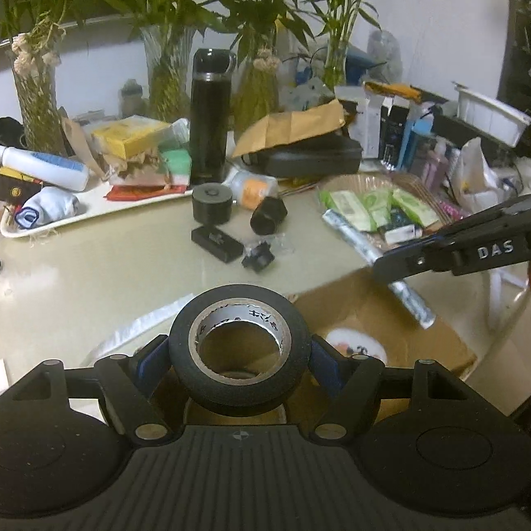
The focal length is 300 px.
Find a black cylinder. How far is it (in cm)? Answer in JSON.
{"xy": [212, 203], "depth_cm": 40.9}
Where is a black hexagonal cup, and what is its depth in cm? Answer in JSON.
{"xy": [268, 215], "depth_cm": 39.9}
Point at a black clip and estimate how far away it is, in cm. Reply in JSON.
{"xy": [258, 256], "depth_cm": 34.3}
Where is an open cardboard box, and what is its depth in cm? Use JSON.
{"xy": [406, 327], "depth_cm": 25.2}
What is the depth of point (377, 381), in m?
0.08
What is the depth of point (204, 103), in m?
0.43
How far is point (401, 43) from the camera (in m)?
0.99
